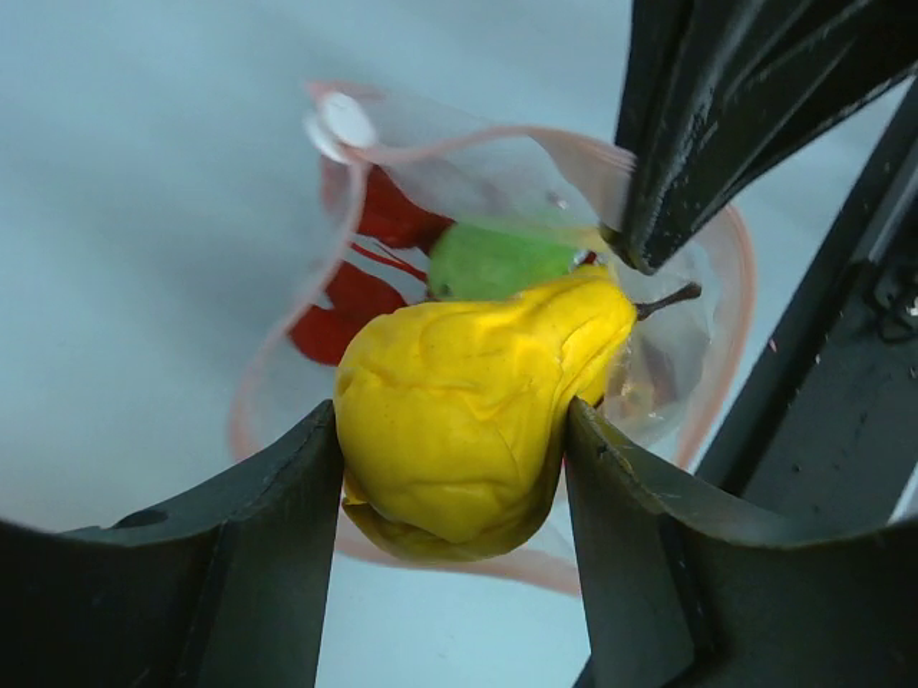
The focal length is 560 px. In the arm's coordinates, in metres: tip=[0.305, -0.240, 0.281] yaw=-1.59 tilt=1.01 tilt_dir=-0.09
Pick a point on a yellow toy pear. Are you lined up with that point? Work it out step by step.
Yellow toy pear: at (466, 409)
Where the gripper would land if it went straight down: (456, 415)
Error right in the image ≈ 0.000 m
Error up in the image ≈ 0.002 m
Image right, in the arm's axes = (cos(yaw), sin(yaw)) = (cos(-1.59), sin(-1.59)) = (-0.019, -1.000)
Image up, in the arm's axes = (-sin(yaw), cos(yaw)) = (1.000, -0.019)
Move = error right * image right + error up * image up = 0.000 * (-0.019, -1.000) + 0.002 * (1.000, -0.019) = (0.002, 0.000) m
Goal = tip + move = (0.305, -0.240) + (0.002, 0.000) = (0.307, -0.240) m
Length of the move = sqrt(0.002^2 + 0.000^2) = 0.002 m
Lined up (within 0.02 m)? 0.002 < 0.02, so yes
